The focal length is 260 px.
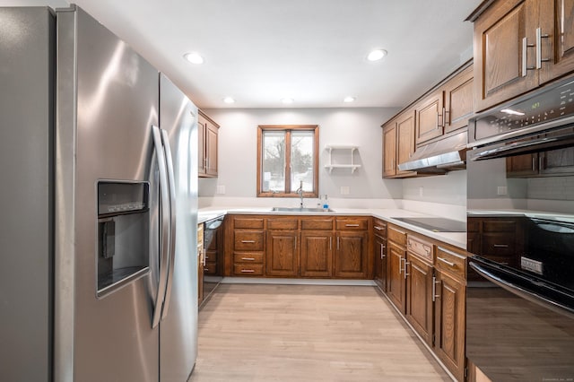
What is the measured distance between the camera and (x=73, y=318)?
789 millimetres

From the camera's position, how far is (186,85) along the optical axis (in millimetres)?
3156

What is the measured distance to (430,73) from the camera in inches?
110

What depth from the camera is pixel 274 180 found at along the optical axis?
4090 millimetres

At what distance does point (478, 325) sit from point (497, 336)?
0.36 ft

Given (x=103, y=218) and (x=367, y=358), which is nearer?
(x=103, y=218)

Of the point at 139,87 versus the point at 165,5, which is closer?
the point at 139,87

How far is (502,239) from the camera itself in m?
1.22

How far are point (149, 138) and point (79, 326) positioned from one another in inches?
28.3

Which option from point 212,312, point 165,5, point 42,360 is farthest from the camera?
point 212,312

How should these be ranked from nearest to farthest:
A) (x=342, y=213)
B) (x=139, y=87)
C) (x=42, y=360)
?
(x=42, y=360) → (x=139, y=87) → (x=342, y=213)

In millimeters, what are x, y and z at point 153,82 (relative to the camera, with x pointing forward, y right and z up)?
(1182, -601, 487)

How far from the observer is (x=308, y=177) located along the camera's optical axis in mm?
4039

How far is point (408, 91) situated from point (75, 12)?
3.38 meters

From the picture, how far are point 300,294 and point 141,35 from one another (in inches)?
117

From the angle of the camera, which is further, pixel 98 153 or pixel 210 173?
pixel 210 173

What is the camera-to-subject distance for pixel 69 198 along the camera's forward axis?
78cm

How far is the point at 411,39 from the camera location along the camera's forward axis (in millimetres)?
2131

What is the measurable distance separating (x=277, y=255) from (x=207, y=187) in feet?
5.22

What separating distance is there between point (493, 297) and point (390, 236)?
1.48 meters

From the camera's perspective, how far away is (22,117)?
31.2 inches

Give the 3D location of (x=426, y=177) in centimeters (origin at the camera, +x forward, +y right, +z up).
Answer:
(325, 173, 17)

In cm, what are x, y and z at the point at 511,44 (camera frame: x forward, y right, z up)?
(127, 108, 71)
